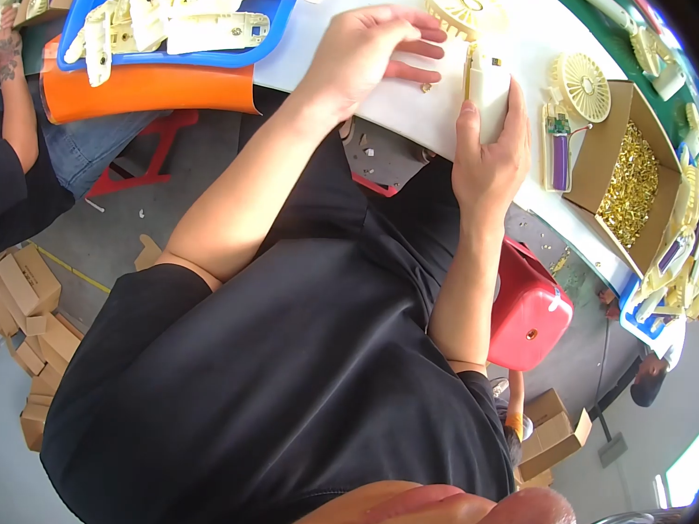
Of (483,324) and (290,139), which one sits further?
(483,324)

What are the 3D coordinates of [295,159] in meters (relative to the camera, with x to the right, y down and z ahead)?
(-0.048, -0.097, 0.254)

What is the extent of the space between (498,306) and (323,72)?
0.75m

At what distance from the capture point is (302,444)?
15.7 centimetres

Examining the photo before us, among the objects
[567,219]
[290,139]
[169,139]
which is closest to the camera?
[290,139]

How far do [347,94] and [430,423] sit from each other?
0.28m

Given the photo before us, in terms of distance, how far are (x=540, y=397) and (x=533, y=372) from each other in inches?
10.82

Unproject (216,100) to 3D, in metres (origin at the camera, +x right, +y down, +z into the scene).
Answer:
(-0.145, -0.193, 0.269)

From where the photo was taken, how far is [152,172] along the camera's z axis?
0.86 m

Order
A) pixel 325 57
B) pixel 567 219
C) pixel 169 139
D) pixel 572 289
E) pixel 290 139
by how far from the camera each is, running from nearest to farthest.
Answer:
pixel 325 57, pixel 290 139, pixel 567 219, pixel 169 139, pixel 572 289

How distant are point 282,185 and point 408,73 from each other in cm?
17.2

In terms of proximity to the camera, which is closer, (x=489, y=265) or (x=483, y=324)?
(x=489, y=265)

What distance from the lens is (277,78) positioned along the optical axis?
10.01 inches

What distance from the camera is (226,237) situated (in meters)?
0.27

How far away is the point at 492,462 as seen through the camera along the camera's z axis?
0.661 feet

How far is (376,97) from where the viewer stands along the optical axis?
0.27 meters

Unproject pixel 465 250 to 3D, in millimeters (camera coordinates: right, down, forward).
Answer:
(130, -15, 301)

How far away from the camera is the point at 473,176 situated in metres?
0.24

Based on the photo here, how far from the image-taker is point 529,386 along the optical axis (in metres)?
1.43

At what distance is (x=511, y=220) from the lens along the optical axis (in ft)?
3.49

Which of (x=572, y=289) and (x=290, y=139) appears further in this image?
(x=572, y=289)

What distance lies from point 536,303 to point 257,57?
82.9 centimetres

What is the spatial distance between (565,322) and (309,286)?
0.87 meters
